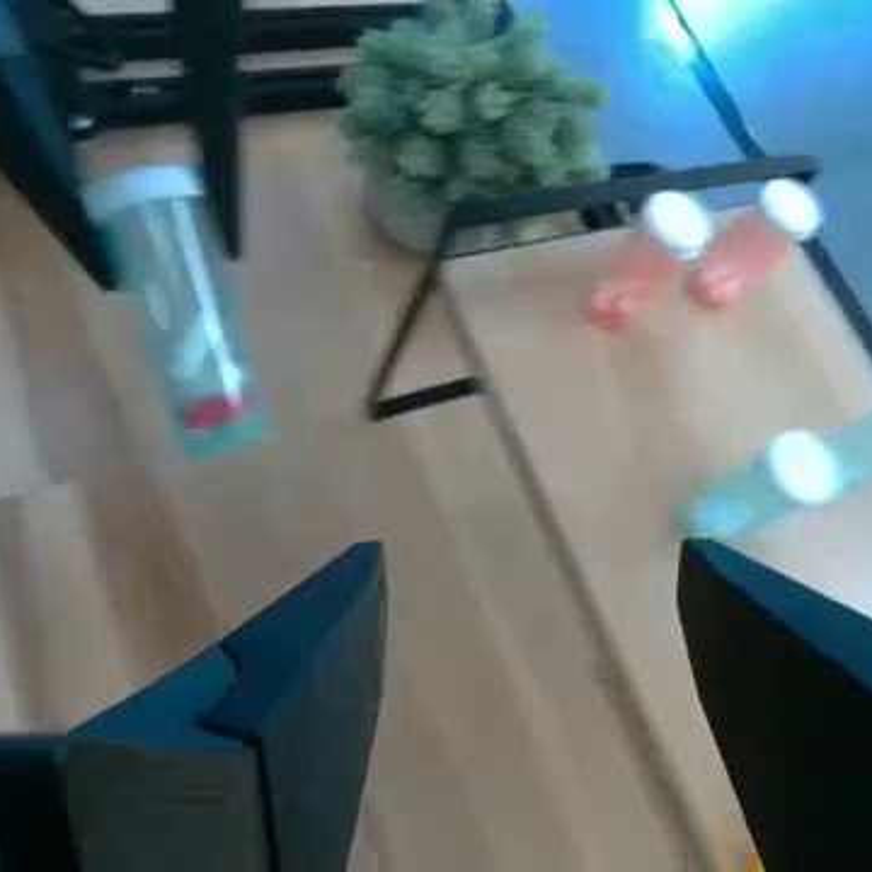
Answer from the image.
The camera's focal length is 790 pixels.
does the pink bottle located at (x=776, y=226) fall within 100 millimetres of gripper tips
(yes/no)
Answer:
no
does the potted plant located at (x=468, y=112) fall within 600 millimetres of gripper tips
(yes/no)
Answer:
yes
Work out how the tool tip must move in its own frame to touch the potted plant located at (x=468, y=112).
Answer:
12 millimetres left; 71 millimetres up; 347 millimetres forward
